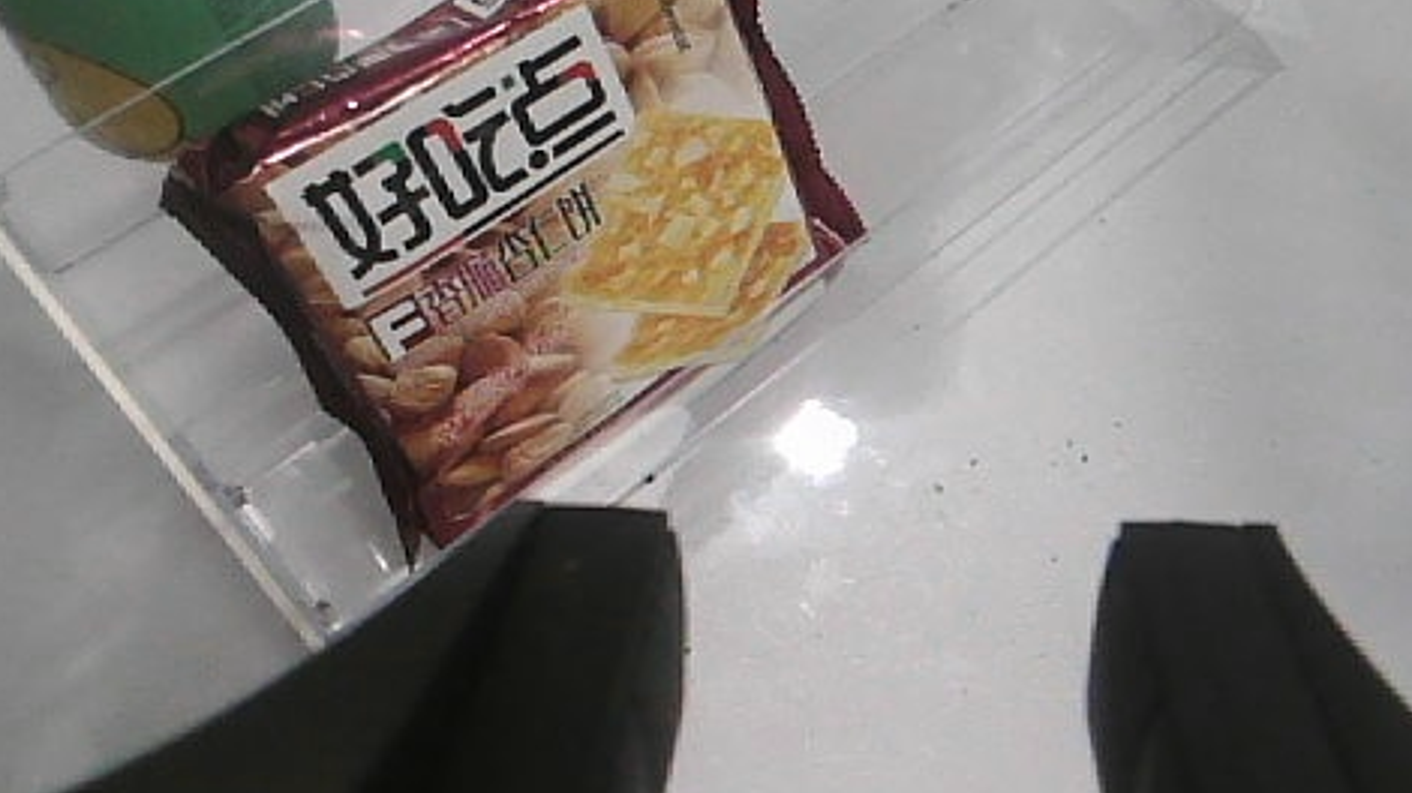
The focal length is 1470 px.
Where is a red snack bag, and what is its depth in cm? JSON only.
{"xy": [545, 205], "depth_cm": 34.6}
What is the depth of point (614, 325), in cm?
37.4
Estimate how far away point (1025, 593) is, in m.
0.38
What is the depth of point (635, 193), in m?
0.36
